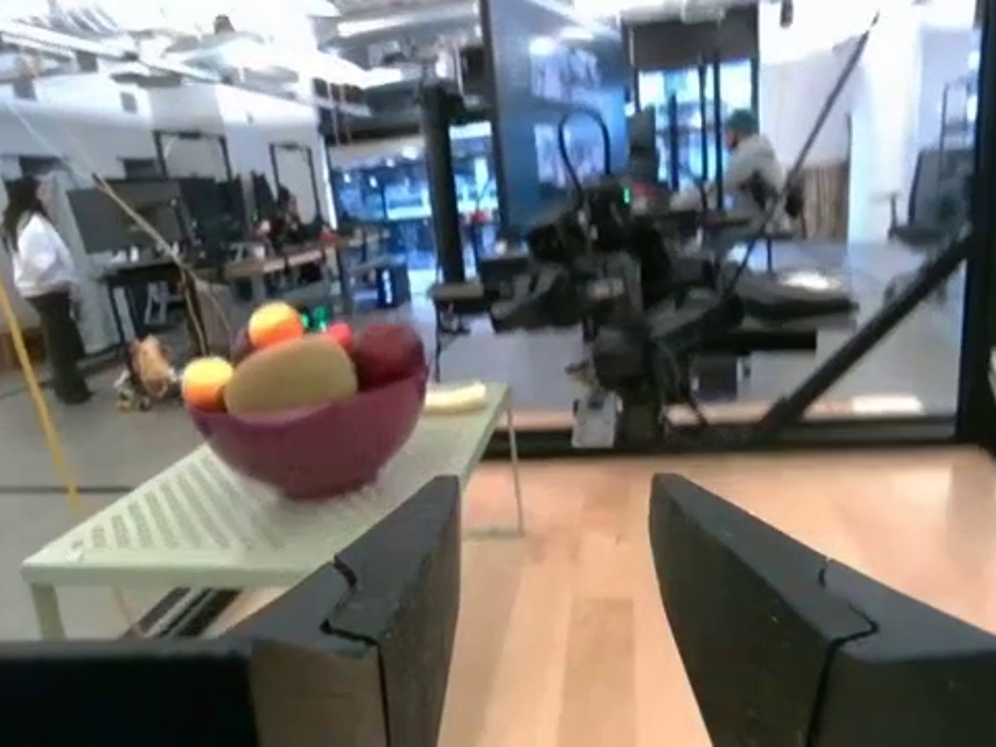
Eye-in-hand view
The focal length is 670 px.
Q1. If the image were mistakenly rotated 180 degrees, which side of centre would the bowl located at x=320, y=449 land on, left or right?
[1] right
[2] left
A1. 1

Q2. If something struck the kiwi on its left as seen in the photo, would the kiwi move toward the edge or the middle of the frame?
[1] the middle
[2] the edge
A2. 1

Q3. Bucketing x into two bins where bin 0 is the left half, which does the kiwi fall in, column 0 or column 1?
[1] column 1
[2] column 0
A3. 2

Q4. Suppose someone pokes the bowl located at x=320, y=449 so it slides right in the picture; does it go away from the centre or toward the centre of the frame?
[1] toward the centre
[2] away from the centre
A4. 1

